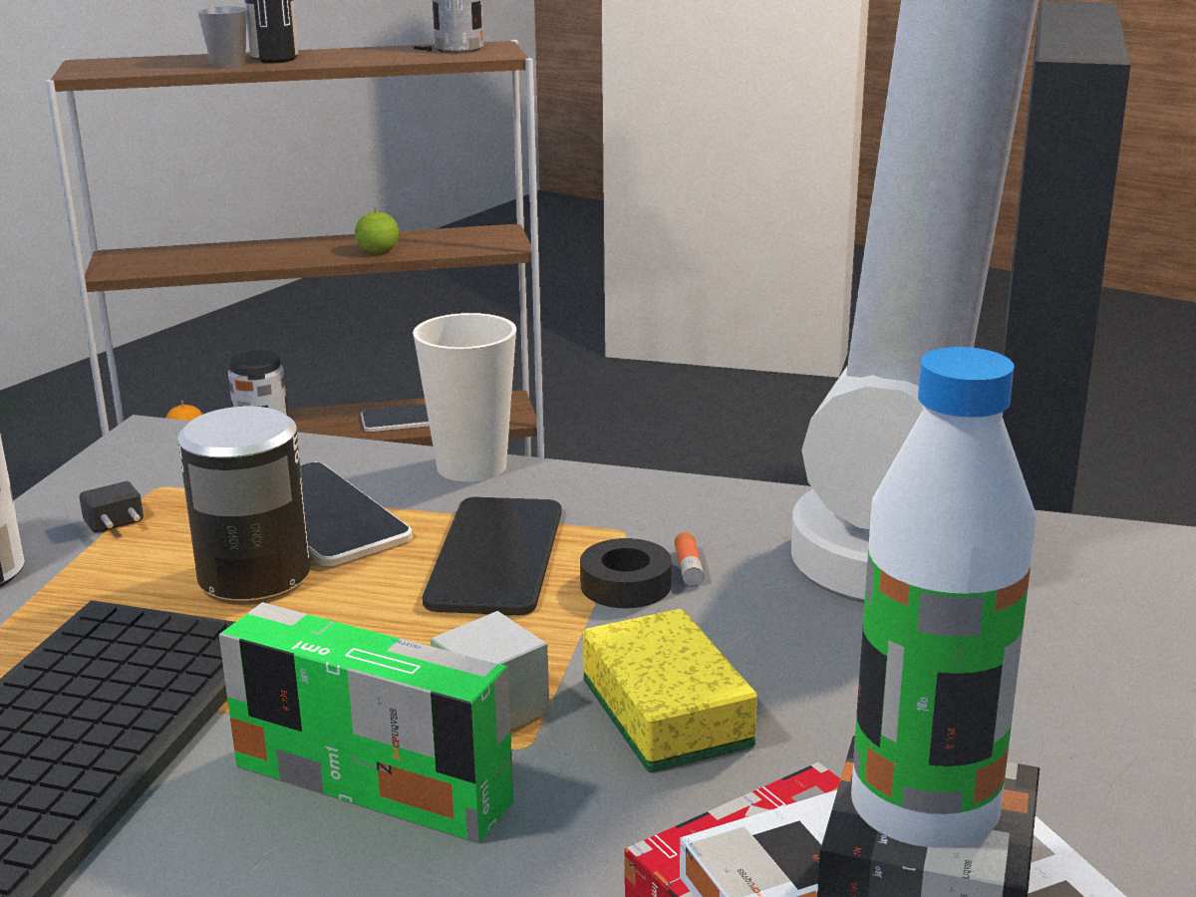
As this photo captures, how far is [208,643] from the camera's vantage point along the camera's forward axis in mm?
909

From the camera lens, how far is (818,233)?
3.338m

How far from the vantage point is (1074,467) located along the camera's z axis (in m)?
2.042

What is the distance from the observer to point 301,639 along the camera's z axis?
30.80 inches

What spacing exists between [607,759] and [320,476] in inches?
15.90

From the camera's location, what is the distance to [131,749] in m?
0.811

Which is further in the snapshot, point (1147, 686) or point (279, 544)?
point (279, 544)

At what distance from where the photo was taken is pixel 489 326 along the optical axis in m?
1.153

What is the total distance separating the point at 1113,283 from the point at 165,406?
2.431 m

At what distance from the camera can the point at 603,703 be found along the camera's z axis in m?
0.867

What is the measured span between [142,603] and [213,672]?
0.429 ft

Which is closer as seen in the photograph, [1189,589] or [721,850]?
[721,850]

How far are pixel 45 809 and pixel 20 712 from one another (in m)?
0.095

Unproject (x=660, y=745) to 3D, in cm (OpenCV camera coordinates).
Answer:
(3.3, 15.7, 80.8)

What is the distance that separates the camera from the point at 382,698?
75.3 cm

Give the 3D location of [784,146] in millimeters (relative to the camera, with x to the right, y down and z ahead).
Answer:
(403, -652, 3279)

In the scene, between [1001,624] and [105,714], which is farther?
[105,714]
